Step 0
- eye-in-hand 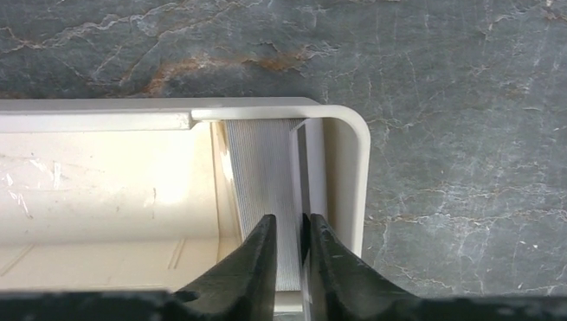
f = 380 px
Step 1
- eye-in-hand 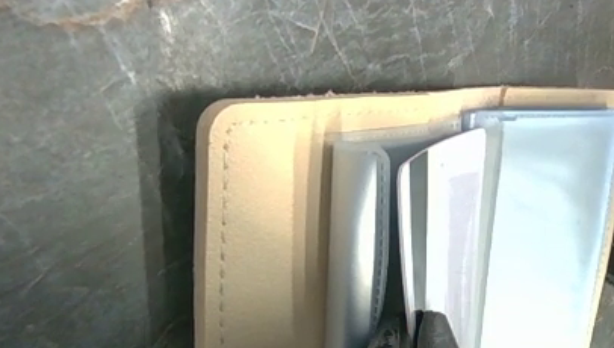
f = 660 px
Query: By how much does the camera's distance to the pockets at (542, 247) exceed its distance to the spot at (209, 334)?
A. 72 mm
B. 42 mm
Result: A
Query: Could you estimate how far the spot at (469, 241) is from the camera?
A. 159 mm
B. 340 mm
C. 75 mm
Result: A
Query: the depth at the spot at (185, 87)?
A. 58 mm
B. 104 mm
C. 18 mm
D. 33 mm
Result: B
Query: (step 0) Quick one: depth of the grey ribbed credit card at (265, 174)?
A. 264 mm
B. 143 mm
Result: B
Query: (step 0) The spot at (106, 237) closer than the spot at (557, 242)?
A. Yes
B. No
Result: A
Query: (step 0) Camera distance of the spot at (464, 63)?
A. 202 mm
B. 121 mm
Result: A
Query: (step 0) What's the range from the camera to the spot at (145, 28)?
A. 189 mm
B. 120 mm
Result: A
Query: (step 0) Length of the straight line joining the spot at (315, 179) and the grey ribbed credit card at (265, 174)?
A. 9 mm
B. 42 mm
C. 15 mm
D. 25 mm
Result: D
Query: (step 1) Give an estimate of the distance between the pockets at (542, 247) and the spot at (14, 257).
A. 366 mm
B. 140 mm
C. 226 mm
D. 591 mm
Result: B
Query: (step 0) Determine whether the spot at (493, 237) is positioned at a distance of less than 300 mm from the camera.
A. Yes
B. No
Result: A
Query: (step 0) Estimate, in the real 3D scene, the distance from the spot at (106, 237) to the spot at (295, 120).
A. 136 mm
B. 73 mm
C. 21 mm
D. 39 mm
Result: A
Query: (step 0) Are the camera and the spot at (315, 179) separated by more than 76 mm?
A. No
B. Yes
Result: B
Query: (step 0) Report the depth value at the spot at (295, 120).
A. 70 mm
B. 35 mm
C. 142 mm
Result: C
